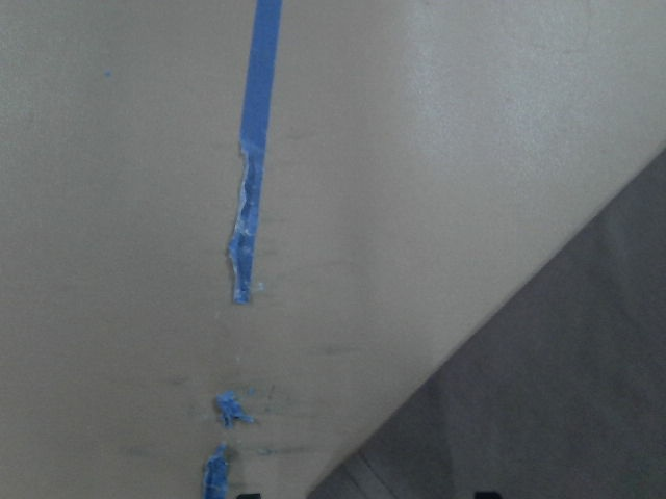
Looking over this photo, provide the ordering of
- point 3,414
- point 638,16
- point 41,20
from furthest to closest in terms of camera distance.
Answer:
point 638,16 > point 41,20 > point 3,414

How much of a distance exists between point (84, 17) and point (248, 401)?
0.156 m

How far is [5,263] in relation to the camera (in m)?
0.165

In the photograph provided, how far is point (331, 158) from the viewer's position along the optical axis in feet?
0.595

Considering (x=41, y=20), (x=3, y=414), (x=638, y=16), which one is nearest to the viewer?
(x=3, y=414)

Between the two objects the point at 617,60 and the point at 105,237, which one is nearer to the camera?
the point at 105,237

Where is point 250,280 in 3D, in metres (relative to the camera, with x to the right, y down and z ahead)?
(-0.029, 0.010, 0.171)

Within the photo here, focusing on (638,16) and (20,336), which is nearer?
(20,336)

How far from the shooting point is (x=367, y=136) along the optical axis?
18.4 cm

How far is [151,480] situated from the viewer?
15.7 cm

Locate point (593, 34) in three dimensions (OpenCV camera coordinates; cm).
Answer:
(10.8, -9.1, 20.0)

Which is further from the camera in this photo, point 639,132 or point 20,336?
point 639,132

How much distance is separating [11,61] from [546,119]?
205mm

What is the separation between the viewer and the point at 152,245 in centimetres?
17.0

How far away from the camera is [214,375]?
0.538 feet

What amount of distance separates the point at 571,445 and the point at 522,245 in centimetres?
7.3

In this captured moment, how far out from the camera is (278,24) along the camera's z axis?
0.189 meters

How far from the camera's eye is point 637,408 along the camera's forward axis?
6.86 inches

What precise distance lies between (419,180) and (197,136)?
8.4cm

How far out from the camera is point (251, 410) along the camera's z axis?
163mm

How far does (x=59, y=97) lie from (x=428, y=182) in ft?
0.458

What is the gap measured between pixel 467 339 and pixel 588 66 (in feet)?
0.406

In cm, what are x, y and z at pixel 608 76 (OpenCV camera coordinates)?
(11.2, -7.2, 19.7)
